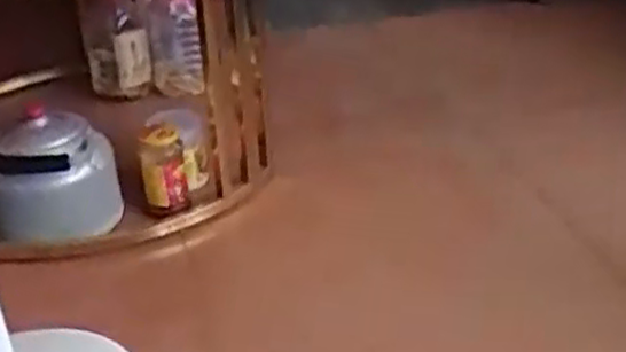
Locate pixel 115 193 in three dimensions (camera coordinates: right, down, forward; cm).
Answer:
(-30.4, 2.6, 134.8)

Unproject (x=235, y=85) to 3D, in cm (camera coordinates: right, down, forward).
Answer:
(-13.0, -15.3, 146.0)

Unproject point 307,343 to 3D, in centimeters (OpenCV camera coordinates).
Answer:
(-0.7, 22.8, 119.1)

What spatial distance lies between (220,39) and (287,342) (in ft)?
1.75

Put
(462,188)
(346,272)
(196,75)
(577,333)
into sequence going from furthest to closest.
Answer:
(196,75) → (462,188) → (346,272) → (577,333)

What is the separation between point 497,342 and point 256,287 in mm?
359

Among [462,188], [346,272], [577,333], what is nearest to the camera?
[577,333]

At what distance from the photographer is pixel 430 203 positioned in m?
1.56

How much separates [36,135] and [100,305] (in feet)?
0.89

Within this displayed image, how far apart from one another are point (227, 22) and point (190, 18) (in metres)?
0.30

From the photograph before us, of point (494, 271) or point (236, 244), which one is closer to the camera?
point (494, 271)

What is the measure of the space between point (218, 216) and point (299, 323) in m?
0.29

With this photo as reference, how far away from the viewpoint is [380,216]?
1.62 metres

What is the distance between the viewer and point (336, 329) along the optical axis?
1202mm

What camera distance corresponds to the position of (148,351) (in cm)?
123.1

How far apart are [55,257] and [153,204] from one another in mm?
170

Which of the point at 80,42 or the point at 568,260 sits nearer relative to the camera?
the point at 568,260

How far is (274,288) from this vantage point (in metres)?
1.26

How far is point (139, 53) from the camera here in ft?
5.48

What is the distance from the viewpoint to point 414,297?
1.20 m

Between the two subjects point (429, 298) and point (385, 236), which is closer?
point (429, 298)

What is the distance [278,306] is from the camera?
123.6 centimetres

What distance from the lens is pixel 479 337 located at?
1.14m
